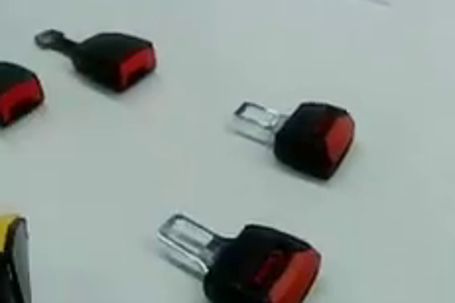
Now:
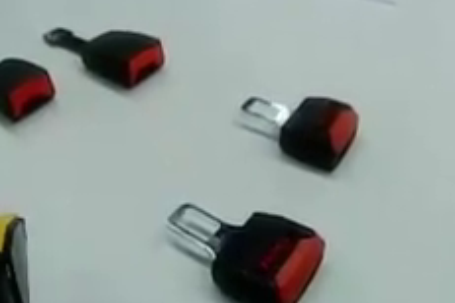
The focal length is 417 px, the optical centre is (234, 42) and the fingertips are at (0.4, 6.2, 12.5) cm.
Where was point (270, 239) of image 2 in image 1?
[264, 251]
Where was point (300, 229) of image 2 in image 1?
[294, 242]
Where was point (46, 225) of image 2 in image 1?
[42, 229]
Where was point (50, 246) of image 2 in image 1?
[46, 252]
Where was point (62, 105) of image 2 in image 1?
[51, 109]
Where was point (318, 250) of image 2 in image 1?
[313, 265]
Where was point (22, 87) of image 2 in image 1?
[10, 91]
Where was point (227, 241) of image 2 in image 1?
[220, 253]
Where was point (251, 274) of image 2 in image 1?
[245, 289]
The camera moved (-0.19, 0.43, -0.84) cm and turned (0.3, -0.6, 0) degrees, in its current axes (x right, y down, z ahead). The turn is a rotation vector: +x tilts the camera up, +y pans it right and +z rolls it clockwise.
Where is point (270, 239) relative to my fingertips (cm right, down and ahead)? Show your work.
In image 1: (264, 251)
Lens distortion: too large to triangulate
Depth by eye ≈ 19.7 cm
Right of the camera ≈ 1.9 cm
Down from the camera ≈ 10.1 cm
From the fingertips = (right, down, depth) - fingertips = (1.9, 10.1, 19.7) - (0.4, 6.2, 12.5) = (1.5, 3.9, 7.2) cm
Between the fingers? no
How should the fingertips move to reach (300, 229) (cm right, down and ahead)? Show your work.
In image 1: (294, 242)
Lens distortion: too large to triangulate
Depth by eye ≈ 20.3 cm
Right of the camera ≈ 3.5 cm
Down from the camera ≈ 9.9 cm
From the fingertips = (right, down, depth) - fingertips = (3.5, 9.9, 20.3) - (0.4, 6.2, 12.5) = (3.1, 3.7, 7.8) cm
Between the fingers? no
